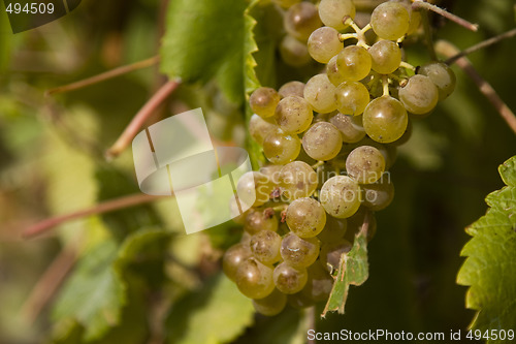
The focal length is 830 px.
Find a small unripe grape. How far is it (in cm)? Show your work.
Pixel: (385, 119)
Edge pixels: (381, 142), (388, 96)
Apparent size = sqrt((388 - 381)^2 + (142 - 96)^2) = 47 px
Physical size ≈ 1.3 cm
Depth = focal length * physical size / apparent size = 830 * 1.3 / 47 = 23.0 cm
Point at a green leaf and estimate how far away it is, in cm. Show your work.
Pixel: (349, 273)
Edge pixels: (323, 316), (366, 226)
Apparent size = sqrt((366 - 323)^2 + (316 - 226)^2) = 100 px
Physical size ≈ 2.8 cm
Depth = focal length * physical size / apparent size = 830 * 2.8 / 100 = 23.2 cm
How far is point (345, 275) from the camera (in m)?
0.236
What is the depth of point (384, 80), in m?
0.237
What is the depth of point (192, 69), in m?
0.307
